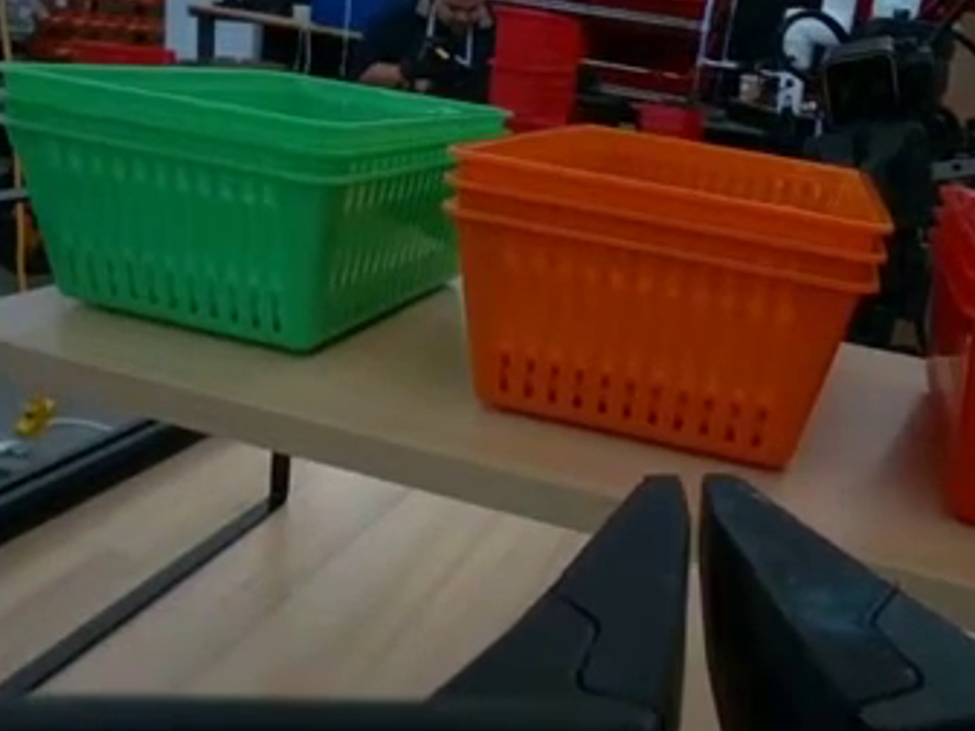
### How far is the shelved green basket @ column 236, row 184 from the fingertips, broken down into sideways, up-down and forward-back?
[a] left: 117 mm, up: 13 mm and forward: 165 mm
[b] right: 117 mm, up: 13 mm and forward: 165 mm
[a] left: 117 mm, up: 13 mm and forward: 165 mm

